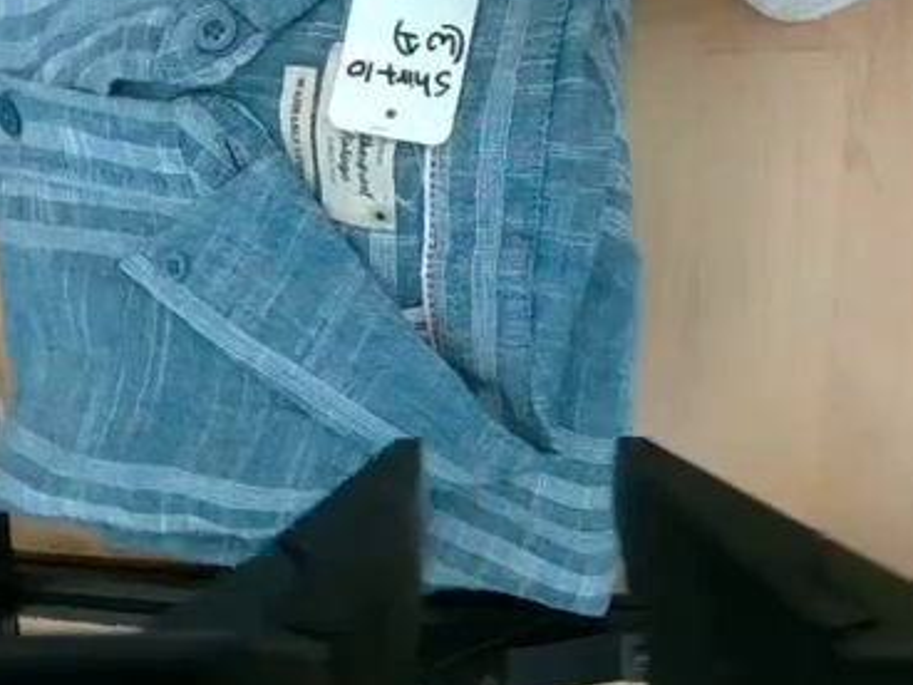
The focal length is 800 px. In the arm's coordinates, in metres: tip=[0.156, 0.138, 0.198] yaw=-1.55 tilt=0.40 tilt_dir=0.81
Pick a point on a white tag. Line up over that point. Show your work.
White tag: at (410, 21)
Going straight down, the gripper lands at: (605, 358)
Offset right in the image ≈ -0.053 m
Offset up in the image ≈ 0.096 m
Image right, in the arm's axes = (cos(yaw), sin(yaw)) = (cos(-1.55), sin(-1.55)) = (0.021, -1.000)
Image up, in the arm's axes = (-sin(yaw), cos(yaw)) = (1.000, 0.021)
Move = offset right · image right + offset up · image up = -0.053 · (0.021, -1.000) + 0.096 · (1.000, 0.021) = (0.095, 0.055) m
New position = tip + move = (0.156, 0.138) + (0.095, 0.055) = (0.251, 0.193) m
Distance to move = √(0.095² + 0.055²) = 0.110 m
Lined up to begin with (within 0.02 m)? 0.110 ≥ 0.02, so no
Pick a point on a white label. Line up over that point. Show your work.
White label: at (298, 95)
Going straight down, the gripper lands at: (605, 358)
Offset right in the image ≈ -0.085 m
Offset up in the image ≈ 0.077 m
Image right, in the arm's axes = (cos(yaw), sin(yaw)) = (cos(-1.55), sin(-1.55)) = (0.021, -1.000)
Image up, in the arm's axes = (-sin(yaw), cos(yaw)) = (1.000, 0.021)
Move = offset right · image right + offset up · image up = -0.085 · (0.021, -1.000) + 0.077 · (1.000, 0.021) = (0.075, 0.087) m
New position = tip + move = (0.156, 0.138) + (0.075, 0.087) = (0.231, 0.225) m
Distance to move = √(0.075² + 0.087²) = 0.115 m
Lined up to begin with (within 0.02 m)? 0.115 ≥ 0.02, so no
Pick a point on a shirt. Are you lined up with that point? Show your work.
Shirt: at (244, 338)
Going straight down, the gripper lands at: (605, 358)
Offset right in the image ≈ -0.105 m
Offset up in the image ≈ 0.006 m
Image right, in the arm's axes = (cos(yaw), sin(yaw)) = (cos(-1.55), sin(-1.55)) = (0.021, -1.000)
Image up, in the arm's axes = (-sin(yaw), cos(yaw)) = (1.000, 0.021)
Move = offset right · image right + offset up · image up = -0.105 · (0.021, -1.000) + 0.006 · (1.000, 0.021) = (0.004, 0.105) m
New position = tip + move = (0.156, 0.138) + (0.004, 0.105) = (0.160, 0.243) m
Distance to move = √(0.004² + 0.105²) = 0.105 m
Lined up (within 0.02 m)? 0.105 ≥ 0.02, so no
